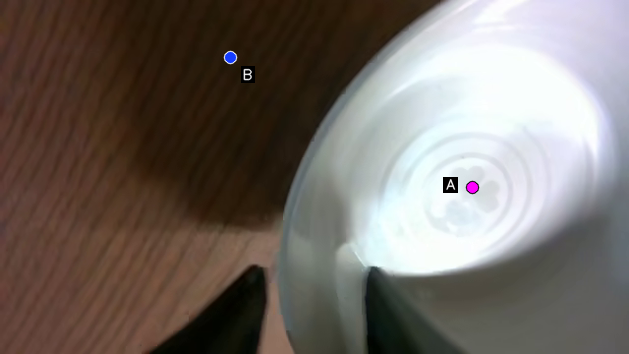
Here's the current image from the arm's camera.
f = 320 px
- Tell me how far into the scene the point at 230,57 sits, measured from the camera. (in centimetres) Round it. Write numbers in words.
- ten centimetres
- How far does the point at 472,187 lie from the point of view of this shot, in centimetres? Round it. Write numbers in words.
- ten centimetres
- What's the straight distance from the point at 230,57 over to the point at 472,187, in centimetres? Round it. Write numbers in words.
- nine centimetres
